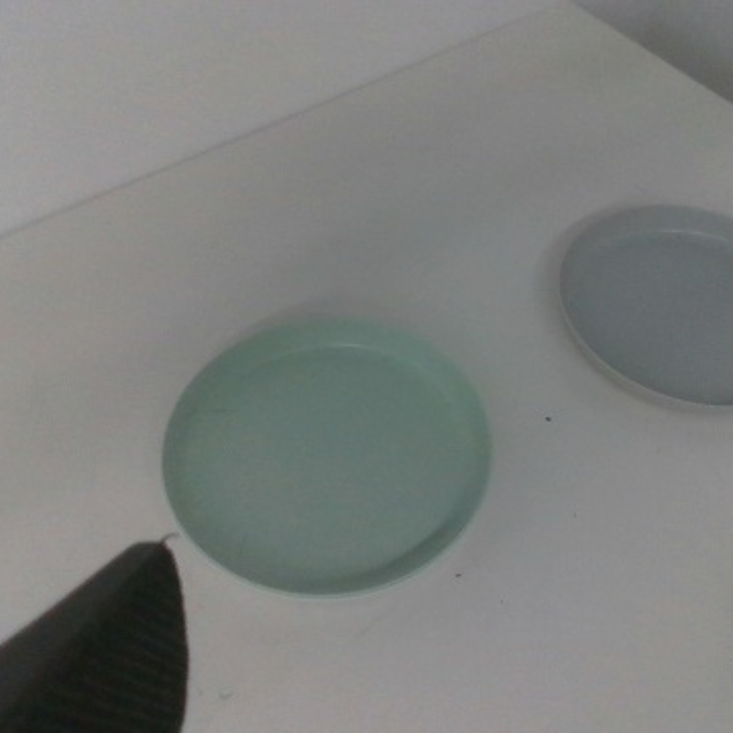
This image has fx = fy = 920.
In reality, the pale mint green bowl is 19.2 centimeters wide.
